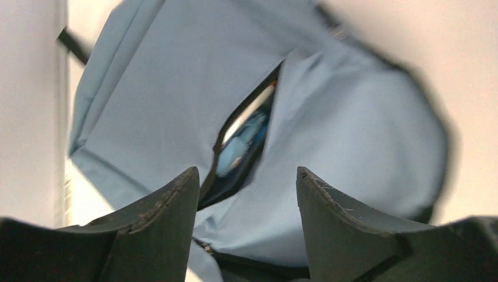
What advance is still needed to bring the fingertips level with the bag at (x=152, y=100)? Give it in inches. -> 4.9 inches.
Do I correct left or right to get aligned with the bag? -> Left.
